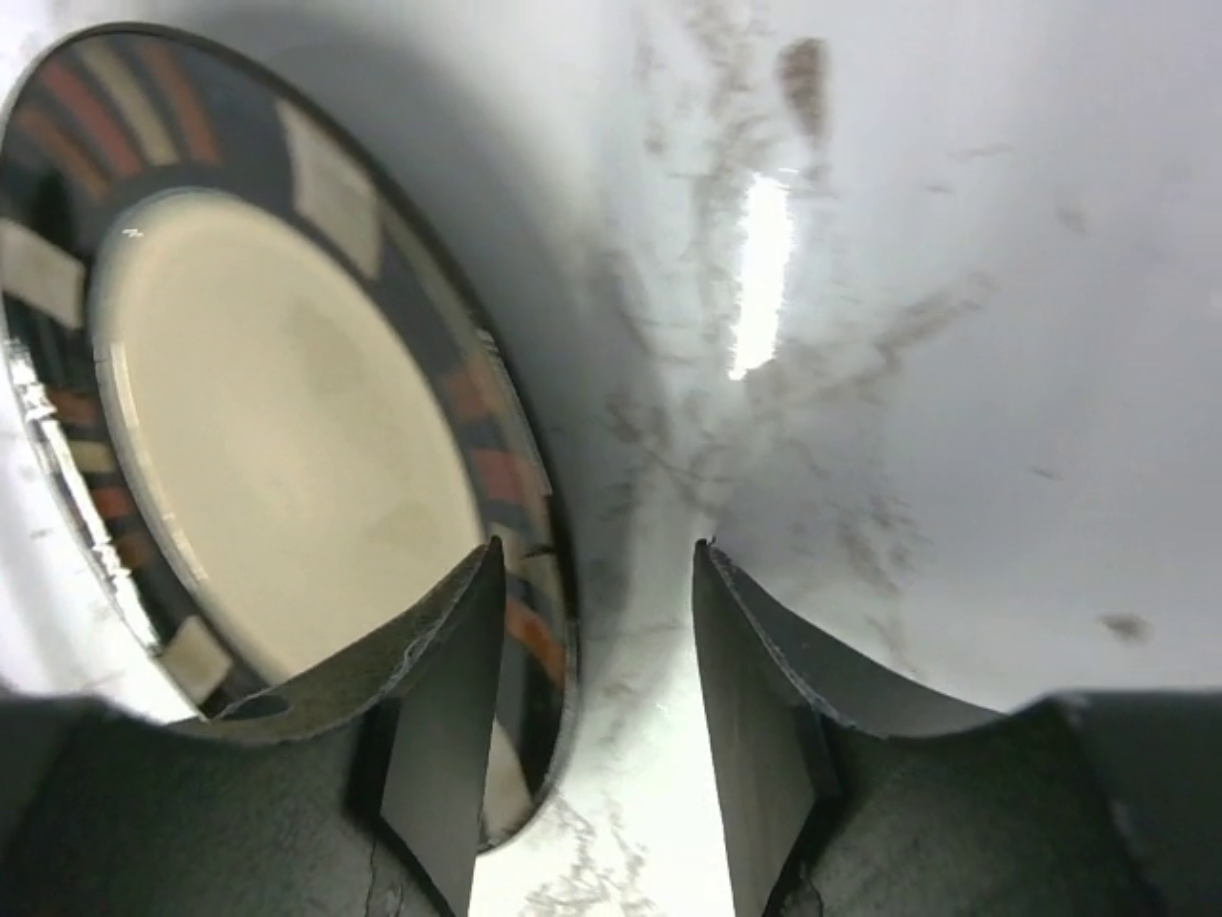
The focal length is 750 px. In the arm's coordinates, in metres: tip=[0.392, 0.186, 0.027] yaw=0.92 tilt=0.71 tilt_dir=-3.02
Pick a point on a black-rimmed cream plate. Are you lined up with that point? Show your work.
Black-rimmed cream plate: pixel (277, 421)
Where the gripper would land if lowered vertically: (631, 536)
Gap right in the image ≈ -0.107 m
Gap up in the image ≈ 0.010 m
Image right, in the arm's axes = (cos(yaw), sin(yaw)) = (cos(0.92), sin(0.92)) = (0.606, 0.796)
Image up, in the arm's axes = (-sin(yaw), cos(yaw)) = (-0.796, 0.606)
Move = gap right × image right + gap up × image up = -0.107 × (0.606, 0.796) + 0.010 × (-0.796, 0.606) = (-0.073, -0.079) m
Target = tip + move = (0.392, 0.186) + (-0.073, -0.079) = (0.319, 0.107) m
Distance to move = √((-0.073)² + (-0.079)²) = 0.108 m
Lined up (within 0.02 m)? 0.108 ≥ 0.02, so no
